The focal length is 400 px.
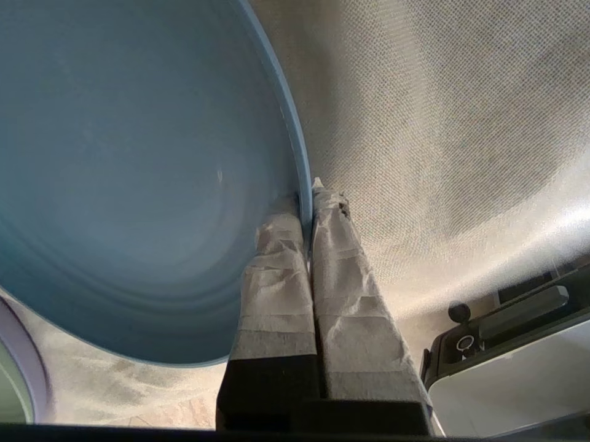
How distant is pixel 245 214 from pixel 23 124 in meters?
0.107

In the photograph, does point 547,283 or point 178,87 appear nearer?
point 178,87

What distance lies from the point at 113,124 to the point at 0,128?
0.190 ft

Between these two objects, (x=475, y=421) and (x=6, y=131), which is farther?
(x=475, y=421)

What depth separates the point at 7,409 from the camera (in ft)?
0.899

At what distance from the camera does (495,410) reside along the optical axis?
0.432m

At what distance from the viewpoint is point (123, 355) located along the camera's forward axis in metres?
0.176

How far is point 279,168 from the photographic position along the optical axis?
0.442ft

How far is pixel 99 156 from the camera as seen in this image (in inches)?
6.55

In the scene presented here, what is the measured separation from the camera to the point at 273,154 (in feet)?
0.437

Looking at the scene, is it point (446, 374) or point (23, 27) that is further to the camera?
point (446, 374)

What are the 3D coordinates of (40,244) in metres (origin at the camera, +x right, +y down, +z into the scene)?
(-0.125, 0.011, 0.187)

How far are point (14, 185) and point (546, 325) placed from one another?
1.434ft

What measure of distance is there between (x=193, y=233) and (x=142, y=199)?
0.028 metres

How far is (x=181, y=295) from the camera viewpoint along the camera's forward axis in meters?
0.182

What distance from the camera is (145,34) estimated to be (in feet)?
0.422

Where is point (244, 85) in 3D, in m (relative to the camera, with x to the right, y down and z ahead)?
(-0.016, -0.042, 0.123)

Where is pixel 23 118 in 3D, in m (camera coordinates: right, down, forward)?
(-0.117, -0.044, 0.164)

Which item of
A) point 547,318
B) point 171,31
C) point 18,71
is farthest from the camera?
point 547,318

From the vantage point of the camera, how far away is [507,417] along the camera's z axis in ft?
1.415

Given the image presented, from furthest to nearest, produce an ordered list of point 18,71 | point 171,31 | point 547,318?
point 547,318 > point 18,71 > point 171,31

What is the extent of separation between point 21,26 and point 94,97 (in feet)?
0.115

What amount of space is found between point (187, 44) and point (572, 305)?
0.411m
